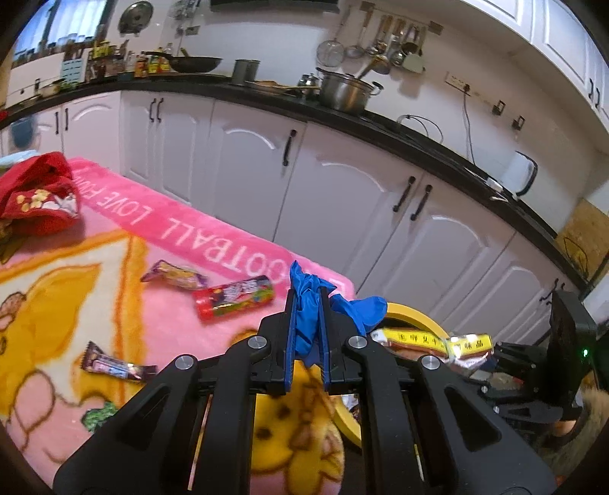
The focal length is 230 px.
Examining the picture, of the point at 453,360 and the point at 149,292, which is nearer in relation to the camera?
the point at 453,360

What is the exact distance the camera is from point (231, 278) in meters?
0.28

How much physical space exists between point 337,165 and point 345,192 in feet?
0.31

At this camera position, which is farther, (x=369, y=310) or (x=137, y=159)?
(x=137, y=159)

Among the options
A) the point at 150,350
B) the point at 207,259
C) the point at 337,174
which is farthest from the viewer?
the point at 337,174

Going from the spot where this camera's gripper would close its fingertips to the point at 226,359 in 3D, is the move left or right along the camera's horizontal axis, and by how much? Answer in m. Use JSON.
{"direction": "left", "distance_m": 0.026}

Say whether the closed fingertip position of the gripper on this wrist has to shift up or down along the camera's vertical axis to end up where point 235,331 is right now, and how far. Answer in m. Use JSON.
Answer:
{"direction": "down", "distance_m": 0.060}

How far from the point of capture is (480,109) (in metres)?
0.78

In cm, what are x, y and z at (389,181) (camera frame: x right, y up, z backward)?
(25.6, 18.3, -66.0)

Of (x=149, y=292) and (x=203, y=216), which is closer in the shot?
(x=149, y=292)

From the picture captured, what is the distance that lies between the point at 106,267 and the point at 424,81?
52.79 inches

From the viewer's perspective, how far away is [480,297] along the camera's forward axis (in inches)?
27.51

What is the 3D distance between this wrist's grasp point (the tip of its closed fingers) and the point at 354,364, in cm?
6.3

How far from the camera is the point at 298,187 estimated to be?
0.79 m

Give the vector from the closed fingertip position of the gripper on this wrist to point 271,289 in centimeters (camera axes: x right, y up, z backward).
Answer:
(-3.7, -1.9, -13.1)

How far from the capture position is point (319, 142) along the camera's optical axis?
2.244ft

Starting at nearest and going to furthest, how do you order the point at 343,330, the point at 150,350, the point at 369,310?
the point at 343,330, the point at 369,310, the point at 150,350

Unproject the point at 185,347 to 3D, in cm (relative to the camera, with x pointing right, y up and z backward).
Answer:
(-11.8, -10.4, -19.4)

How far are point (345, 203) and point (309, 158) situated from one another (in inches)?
7.39

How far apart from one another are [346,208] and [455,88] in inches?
35.20

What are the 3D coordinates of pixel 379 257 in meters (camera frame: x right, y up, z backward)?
(0.264, -0.056, -0.801)

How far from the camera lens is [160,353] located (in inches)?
6.99

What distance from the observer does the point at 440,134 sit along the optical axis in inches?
34.26

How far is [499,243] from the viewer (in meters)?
0.59

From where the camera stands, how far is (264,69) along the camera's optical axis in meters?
1.08

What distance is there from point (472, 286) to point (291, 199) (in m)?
0.75

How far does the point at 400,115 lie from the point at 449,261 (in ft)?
2.50
